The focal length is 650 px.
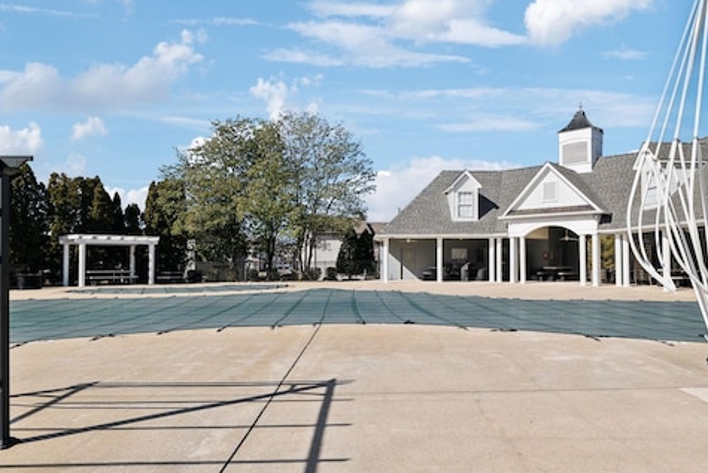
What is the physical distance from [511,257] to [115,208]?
20.2 m

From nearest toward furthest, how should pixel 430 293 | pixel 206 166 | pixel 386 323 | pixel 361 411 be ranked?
1. pixel 361 411
2. pixel 386 323
3. pixel 430 293
4. pixel 206 166

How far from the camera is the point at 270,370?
25.9 ft

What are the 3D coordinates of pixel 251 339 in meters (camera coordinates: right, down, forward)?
(-1.67, 1.68, 10.67)

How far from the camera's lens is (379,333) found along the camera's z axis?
1123cm

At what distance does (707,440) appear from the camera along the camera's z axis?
15.8ft

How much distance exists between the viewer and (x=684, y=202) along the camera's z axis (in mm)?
7567

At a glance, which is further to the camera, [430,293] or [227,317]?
[430,293]

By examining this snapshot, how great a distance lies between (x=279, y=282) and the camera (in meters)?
33.4

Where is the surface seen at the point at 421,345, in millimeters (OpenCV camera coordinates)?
(1019, 1653, 9833)

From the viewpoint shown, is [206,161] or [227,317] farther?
[206,161]

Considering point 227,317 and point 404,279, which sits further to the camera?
point 404,279

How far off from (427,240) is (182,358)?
26309mm

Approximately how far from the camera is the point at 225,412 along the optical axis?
19.2 feet

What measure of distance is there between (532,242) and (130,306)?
22059 millimetres

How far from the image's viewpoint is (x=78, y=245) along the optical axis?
31.5m

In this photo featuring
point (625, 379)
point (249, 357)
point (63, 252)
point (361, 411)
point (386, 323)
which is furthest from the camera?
point (63, 252)

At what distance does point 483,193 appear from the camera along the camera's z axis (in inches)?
1363

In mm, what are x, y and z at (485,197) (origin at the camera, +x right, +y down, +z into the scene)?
(6856, -2015, 33994)

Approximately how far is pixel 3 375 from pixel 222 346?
5076 millimetres

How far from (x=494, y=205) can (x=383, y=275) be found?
6.96 m

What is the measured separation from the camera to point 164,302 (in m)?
18.9

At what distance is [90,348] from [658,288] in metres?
19.9
